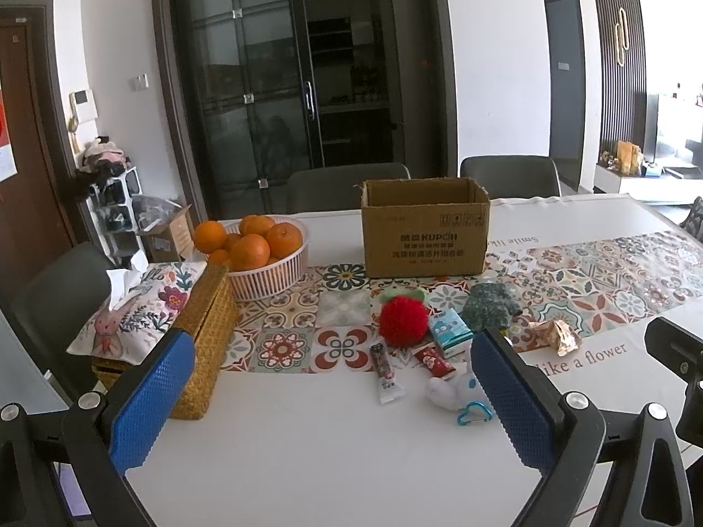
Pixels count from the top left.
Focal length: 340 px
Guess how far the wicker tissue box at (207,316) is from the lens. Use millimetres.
It's about 449 mm away.
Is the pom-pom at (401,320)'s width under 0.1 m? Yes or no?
yes
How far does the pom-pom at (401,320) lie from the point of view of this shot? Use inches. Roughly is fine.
About 18 in.
